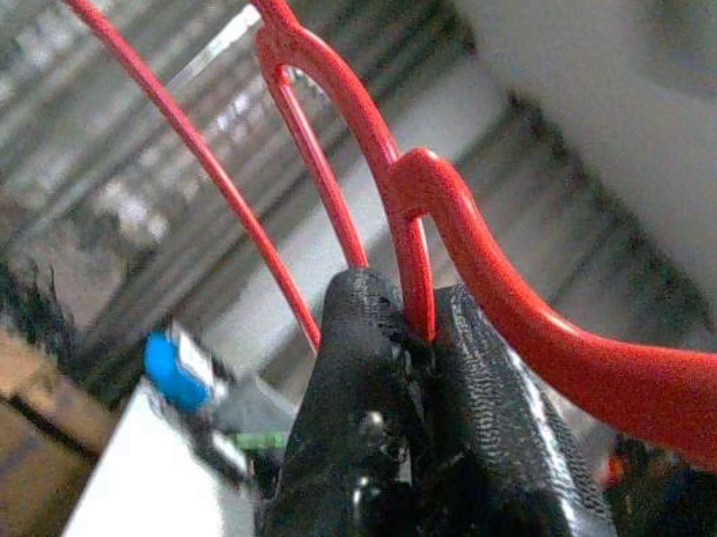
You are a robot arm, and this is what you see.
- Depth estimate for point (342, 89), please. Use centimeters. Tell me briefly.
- Approximately 7.7 cm.
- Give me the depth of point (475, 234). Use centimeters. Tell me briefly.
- About 6.3 cm.
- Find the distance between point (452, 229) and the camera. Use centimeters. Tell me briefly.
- That's 6.4 cm.
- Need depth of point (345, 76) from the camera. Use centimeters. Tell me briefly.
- I'd estimate 7.7 cm.
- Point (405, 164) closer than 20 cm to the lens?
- Yes.
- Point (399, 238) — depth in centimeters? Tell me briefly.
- It's about 7.5 cm away.
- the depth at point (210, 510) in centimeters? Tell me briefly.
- 103.6 cm from the camera.
